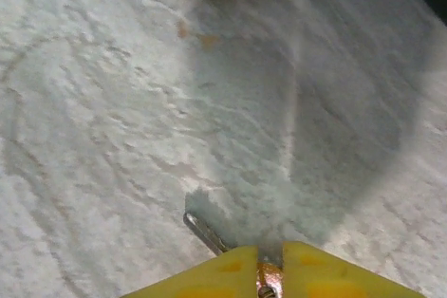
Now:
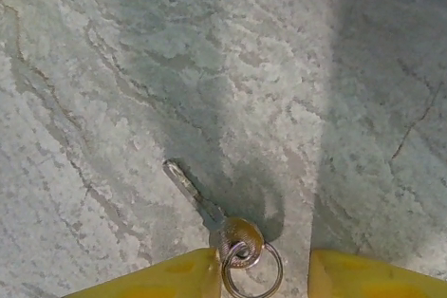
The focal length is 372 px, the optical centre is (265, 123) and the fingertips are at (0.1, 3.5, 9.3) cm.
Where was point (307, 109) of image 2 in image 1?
[297, 229]
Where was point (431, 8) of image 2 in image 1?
[412, 157]
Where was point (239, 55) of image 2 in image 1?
[239, 172]
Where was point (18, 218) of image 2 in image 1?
out of view
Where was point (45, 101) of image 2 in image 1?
[33, 186]
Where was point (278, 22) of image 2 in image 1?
[279, 148]
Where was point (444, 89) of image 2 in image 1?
[418, 227]
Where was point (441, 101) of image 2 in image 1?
[415, 237]
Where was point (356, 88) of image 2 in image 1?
[342, 217]
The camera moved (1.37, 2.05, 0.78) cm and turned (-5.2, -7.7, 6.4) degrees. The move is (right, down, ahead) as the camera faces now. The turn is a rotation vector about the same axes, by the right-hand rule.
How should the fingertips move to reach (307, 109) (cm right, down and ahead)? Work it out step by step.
Same point in image 1: (297, 229)
Lens distortion: small
Without the rotation = (297, 229) rotated by (5.2, 7.7, -6.4) degrees = (357, 188)
Disparity in y = 188 - 109 = 79 px
Pixels from centre = 188 - 123 = 65 px
Depth = (focal length × move down - pixels from centre × move ahead) / disparity = (372 × 2.05 - 65 × 0.78) / 79 = (762.6 - 50.7) / 79 = 711.9 / 79 = 9.0 cm
Right of the camera = (x - centre x) × depth / focal length = (307 - 265) × 9.0 / 372 = 1.0 cm
Down from the camera = (y - centre y) × depth / focal length = (109 - 123) × 9.0 / 372 = -0.3 cm
Offset = (right, down, depth) - fingertips = (1.0, -0.3, 9.0) - (0.1, 3.5, 9.3) = (0.9, -3.8, -0.3) cm
Between the fingers? no
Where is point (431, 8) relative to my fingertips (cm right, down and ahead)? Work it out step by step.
Same point in image 1: (412, 157)
Lens distortion: small
Without the rotation = (412, 157) rotated by (5.2, 7.7, -6.4) degrees = (474, 104)
Disparity in y = 104 - 8 = 96 px
Pixels from centre = 104 - 123 = -19 px
Depth = (focal length × move down - pixels from centre × move ahead) / disparity = (372 × 2.05 - (-19) × 0.78) / 96 = (762.6 - (-14.82)) / 96 = 777.42 / 96 = 8.1 cm
Right of the camera = (x - centre x) × depth / focal length = (431 - 265) × 8.1 / 372 = 3.6 cm
Down from the camera = (y - centre y) × depth / focal length = (8 - 123) × 8.1 / 372 = -2.5 cm
Offset = (right, down, depth) - fingertips = (3.6, -2.5, 8.1) - (0.1, 3.5, 9.3) = (3.5, -6.0, -1.2) cm
Between the fingers? no
